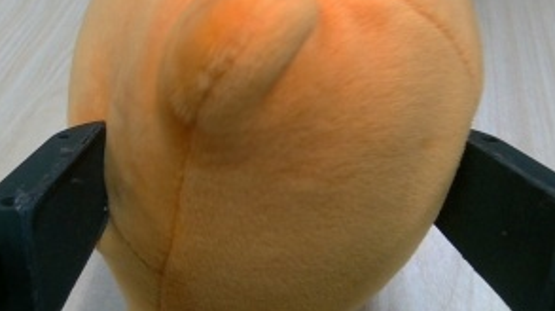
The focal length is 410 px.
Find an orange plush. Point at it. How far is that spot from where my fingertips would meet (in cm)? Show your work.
Where the fingertips would meet: at (270, 141), depth: about 11.2 cm
Orange plush: at (275, 74), depth: about 6.6 cm
Ahead = object depth - fingertip depth = 6.6 - 11.2 = -4.6 cm
Right of the fingertips: about -0.4 cm
Down from the fingertips: about -1.3 cm
Distance = sqrt(ahead^2 + right^2 + down^2) = sqrt((-4.6)^2 + (-0.4)^2 + (-1.3)^2) = 4.8 cm
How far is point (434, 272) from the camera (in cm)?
13.4
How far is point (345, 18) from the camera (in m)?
0.067
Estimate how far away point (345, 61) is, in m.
0.067
